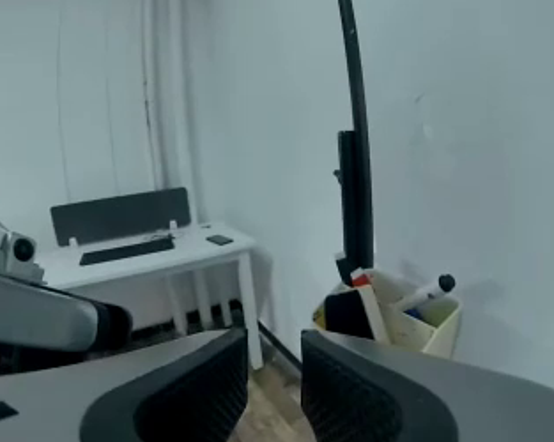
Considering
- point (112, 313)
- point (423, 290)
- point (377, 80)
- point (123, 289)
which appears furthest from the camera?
point (123, 289)

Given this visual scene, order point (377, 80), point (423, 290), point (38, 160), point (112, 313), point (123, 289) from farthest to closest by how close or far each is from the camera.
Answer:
point (123, 289) → point (38, 160) → point (377, 80) → point (423, 290) → point (112, 313)

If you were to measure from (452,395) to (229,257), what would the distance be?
3.877ft

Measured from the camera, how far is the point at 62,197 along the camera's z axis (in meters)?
1.307

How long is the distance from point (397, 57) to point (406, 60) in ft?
0.037

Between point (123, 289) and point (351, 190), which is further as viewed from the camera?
point (123, 289)

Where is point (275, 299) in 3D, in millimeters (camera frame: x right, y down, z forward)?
(-10, 427, 1423)

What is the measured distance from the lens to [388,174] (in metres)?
0.267

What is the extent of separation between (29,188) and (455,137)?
6.119ft

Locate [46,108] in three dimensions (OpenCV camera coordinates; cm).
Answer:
(-132.8, -62.2, 117.2)

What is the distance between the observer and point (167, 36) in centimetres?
140.3

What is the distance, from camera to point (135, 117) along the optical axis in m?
1.423

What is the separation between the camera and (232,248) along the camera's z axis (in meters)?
1.202

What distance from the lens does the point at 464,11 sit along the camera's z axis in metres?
0.150

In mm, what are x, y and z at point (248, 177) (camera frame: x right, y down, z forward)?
(-149, -226, 1377)

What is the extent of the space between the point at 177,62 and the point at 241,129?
0.664 m

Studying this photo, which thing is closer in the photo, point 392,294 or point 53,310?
point 53,310

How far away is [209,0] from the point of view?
141.7 cm

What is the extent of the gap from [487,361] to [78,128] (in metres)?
1.854

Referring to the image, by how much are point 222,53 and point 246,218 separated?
0.992 m

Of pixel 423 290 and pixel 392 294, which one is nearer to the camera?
pixel 423 290

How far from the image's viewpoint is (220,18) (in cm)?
133.2

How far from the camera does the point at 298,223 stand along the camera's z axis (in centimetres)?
108.1
